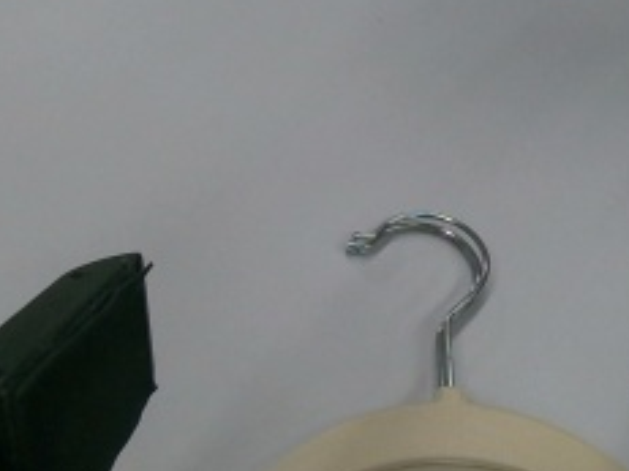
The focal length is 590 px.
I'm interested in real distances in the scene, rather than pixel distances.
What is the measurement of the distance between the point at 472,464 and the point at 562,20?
0.841 feet

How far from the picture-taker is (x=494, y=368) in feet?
0.683

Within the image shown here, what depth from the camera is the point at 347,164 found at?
269mm

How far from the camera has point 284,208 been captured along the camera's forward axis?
25.5 centimetres

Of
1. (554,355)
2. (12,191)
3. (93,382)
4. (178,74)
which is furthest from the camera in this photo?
(178,74)

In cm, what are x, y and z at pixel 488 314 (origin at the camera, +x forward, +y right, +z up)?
(22.1, 6.6, -3.0)

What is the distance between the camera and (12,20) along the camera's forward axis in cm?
34.1

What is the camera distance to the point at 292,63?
31.2 cm

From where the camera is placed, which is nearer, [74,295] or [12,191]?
[74,295]

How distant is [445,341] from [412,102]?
13.1cm

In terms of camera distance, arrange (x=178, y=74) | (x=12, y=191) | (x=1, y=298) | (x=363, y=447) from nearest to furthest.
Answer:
(x=363, y=447)
(x=1, y=298)
(x=12, y=191)
(x=178, y=74)

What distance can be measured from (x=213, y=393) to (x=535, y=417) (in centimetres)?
11.0

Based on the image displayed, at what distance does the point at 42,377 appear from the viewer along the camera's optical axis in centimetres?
6.6

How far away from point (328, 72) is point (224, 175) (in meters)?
0.085

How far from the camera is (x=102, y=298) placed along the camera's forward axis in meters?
0.081

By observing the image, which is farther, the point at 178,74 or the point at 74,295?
the point at 178,74

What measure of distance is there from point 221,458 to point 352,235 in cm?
10.1

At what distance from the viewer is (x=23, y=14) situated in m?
0.344

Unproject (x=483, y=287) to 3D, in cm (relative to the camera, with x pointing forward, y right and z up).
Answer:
(22.8, 6.6, -2.0)

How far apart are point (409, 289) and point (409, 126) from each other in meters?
0.091

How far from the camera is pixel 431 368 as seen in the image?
209 millimetres

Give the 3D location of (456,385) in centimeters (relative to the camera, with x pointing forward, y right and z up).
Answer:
(20.5, 5.0, -5.3)
